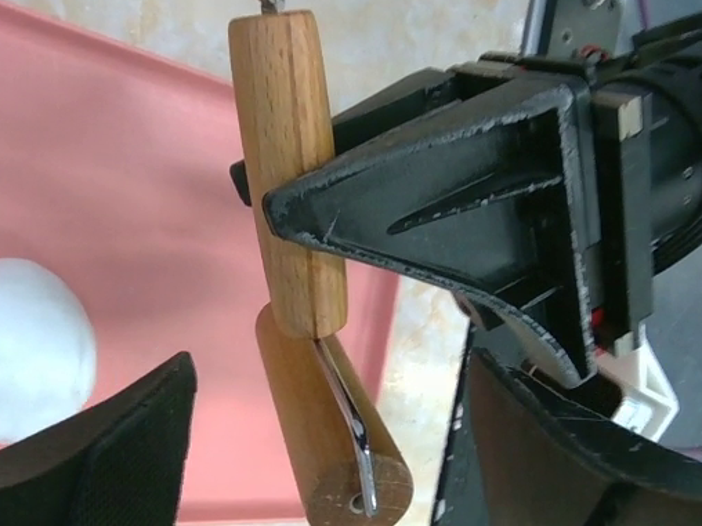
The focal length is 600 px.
Query: If columns are counted from the image's right edge, is the handle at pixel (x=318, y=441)'s column number minus the dough's negative or positive?
Result: negative
Query: The arm sets a ruler down so it separates the handle from the dough. Which side of the ruler is the dough on in the image, left or right?
Result: left
Query: Making a collage where they overlap and the real depth order is kept, which of the dough or the handle goes behind?
Result: the dough
Query: Would the dough need a longer hook than the handle to pull it in to the camera?
Result: yes
